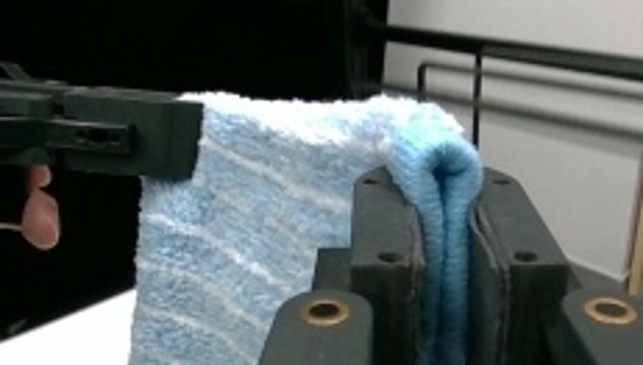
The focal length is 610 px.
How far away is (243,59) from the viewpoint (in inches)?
62.24

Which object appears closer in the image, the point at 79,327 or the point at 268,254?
the point at 268,254

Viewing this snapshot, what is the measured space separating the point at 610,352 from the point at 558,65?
1.19 meters

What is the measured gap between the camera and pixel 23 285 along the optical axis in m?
1.53

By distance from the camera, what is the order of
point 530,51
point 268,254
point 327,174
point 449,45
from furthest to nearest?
point 449,45
point 530,51
point 268,254
point 327,174

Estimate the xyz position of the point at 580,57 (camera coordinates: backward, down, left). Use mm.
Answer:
(-1105, -239, -494)

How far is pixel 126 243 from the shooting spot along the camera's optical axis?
5.489 feet

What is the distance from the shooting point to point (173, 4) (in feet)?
4.65

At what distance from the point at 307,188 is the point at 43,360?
1.535 ft

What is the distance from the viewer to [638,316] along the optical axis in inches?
2.56

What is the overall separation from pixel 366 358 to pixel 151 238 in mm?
137

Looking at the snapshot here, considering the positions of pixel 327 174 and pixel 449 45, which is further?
pixel 449 45

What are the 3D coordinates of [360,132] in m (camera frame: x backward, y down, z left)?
(-0.123, -0.010, -0.008)

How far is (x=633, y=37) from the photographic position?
1293mm

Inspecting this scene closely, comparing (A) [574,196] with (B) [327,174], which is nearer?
(B) [327,174]

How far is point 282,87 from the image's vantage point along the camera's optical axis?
1.68 metres

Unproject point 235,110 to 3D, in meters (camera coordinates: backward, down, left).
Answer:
(-0.177, -0.021, 0.024)

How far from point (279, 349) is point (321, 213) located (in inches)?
3.16

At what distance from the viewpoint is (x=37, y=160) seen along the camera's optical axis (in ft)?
0.60

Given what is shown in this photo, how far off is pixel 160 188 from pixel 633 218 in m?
1.48

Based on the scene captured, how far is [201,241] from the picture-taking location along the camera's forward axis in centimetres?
17.7

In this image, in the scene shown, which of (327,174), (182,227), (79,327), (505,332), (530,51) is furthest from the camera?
(530,51)

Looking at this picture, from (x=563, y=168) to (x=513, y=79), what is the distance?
26.7cm
